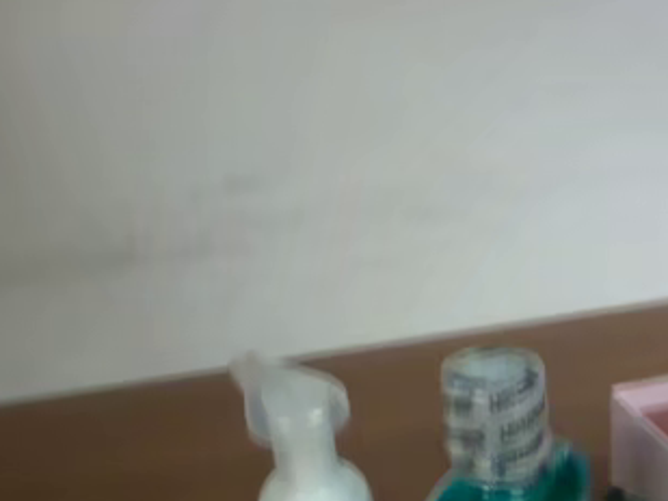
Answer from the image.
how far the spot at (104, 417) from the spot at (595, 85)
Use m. That's roughly 0.494 m.
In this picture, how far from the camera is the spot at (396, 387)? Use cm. Approximately 56.6 cm.
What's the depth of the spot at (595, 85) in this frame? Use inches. I'd say 23.6 in.
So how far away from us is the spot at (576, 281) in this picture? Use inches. 25.4 in, roughly.
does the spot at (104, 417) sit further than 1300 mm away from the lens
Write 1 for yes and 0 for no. 0
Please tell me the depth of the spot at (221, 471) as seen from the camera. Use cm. 48.6 cm, roughly.
